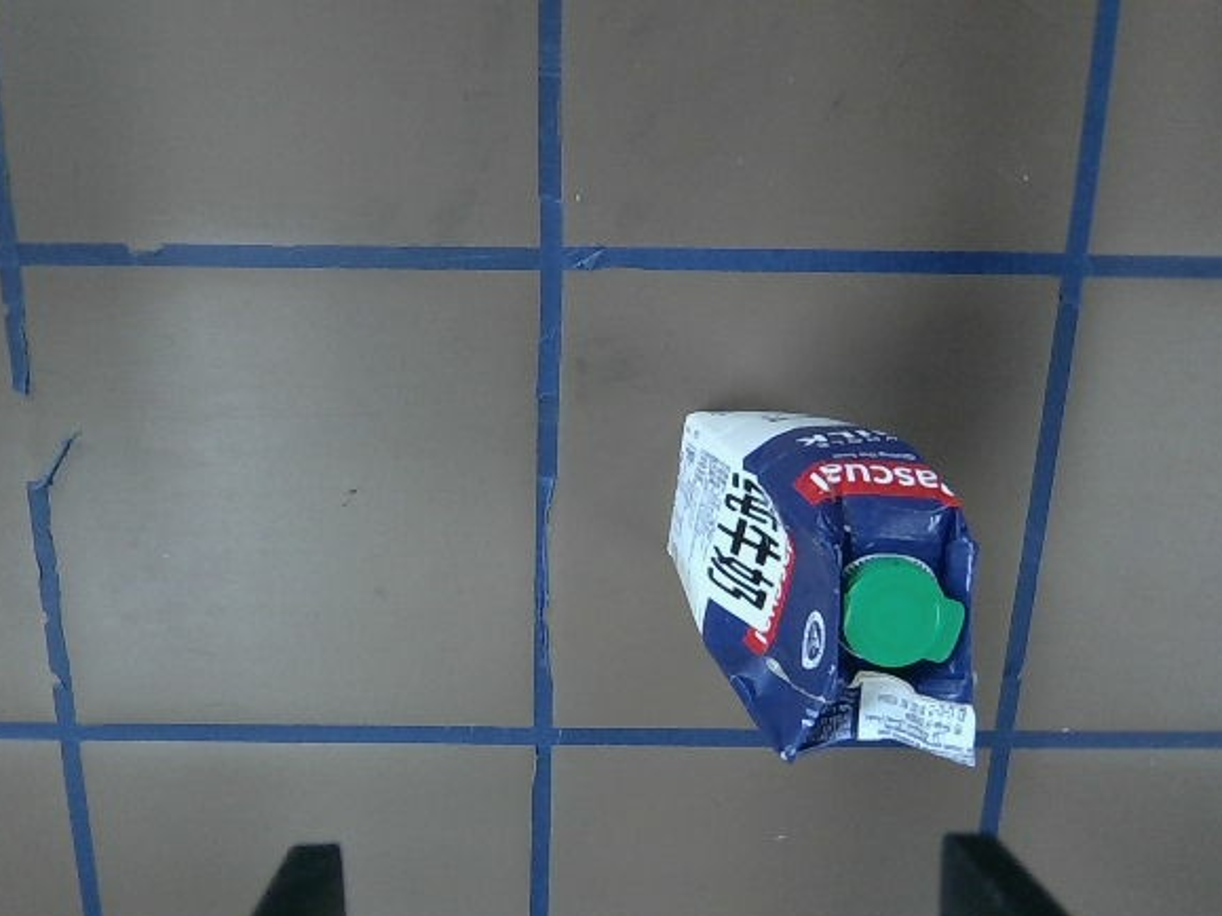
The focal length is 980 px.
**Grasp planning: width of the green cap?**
3.5cm

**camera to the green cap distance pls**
28.5cm

